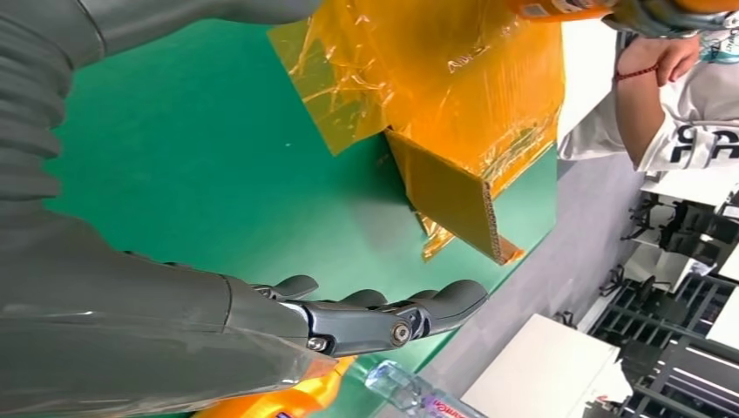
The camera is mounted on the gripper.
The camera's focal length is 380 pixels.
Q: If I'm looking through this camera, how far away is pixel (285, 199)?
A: Roughly 31.8 cm.
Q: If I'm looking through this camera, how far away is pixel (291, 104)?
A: Roughly 29.2 cm.
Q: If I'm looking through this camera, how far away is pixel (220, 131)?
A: Roughly 26.0 cm.
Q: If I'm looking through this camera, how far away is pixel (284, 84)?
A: Roughly 28.2 cm.
